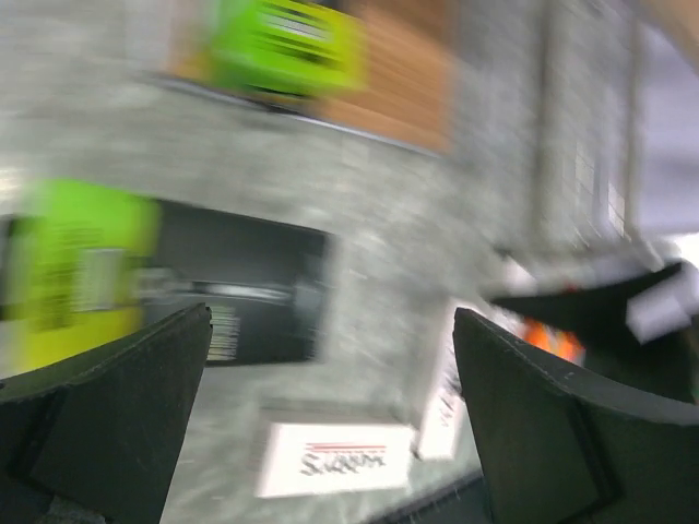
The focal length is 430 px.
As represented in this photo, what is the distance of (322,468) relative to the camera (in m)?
0.35

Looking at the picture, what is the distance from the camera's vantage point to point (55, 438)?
0.07 m

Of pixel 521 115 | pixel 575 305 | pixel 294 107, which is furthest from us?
pixel 521 115

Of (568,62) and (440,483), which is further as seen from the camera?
(568,62)

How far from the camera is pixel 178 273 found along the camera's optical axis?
0.25 m

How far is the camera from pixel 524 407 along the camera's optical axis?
89 millimetres

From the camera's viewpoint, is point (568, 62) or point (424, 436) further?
point (568, 62)

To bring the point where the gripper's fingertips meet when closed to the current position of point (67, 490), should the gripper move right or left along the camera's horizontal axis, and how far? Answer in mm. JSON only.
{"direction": "left", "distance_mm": 44}

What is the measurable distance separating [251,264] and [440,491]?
404 millimetres

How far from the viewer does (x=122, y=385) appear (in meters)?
0.09

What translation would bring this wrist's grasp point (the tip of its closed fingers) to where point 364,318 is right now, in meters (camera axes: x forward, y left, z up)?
(0.266, -0.022, -0.034)

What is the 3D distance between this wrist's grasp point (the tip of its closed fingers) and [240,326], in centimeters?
14.0

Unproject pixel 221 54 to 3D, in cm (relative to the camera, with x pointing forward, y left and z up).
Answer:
(25.8, 7.7, 12.8)

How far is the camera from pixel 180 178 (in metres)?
0.30

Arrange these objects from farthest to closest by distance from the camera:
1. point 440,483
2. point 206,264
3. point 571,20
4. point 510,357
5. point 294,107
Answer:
point 571,20 → point 440,483 → point 294,107 → point 206,264 → point 510,357

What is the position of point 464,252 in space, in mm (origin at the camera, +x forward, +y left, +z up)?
(514, -140, 15)

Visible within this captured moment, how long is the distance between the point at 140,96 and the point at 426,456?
0.41 m

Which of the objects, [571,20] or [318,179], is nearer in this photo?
[318,179]

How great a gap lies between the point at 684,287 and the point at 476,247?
297 mm

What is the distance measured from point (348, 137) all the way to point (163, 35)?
16.8 centimetres

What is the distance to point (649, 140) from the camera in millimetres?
748

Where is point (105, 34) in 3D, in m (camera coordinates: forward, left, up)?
(0.261, 0.150, 0.142)

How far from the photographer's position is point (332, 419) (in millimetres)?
377

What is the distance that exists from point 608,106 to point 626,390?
865 mm

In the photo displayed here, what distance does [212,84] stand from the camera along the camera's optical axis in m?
0.29

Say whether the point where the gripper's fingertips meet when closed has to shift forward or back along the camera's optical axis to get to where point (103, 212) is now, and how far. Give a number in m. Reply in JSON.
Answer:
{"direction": "forward", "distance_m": 0.071}

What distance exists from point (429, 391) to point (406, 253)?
5.72 inches
